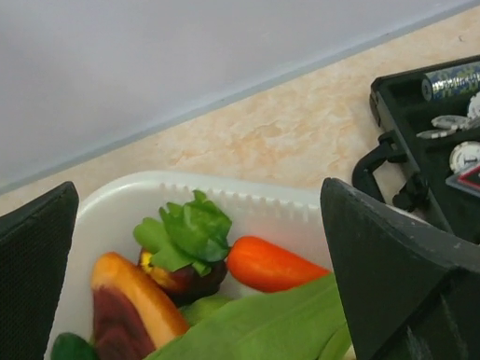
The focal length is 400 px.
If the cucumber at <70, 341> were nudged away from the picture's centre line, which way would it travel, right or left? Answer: Left.
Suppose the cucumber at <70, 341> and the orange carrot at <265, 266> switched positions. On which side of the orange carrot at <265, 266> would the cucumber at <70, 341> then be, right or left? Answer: Right.
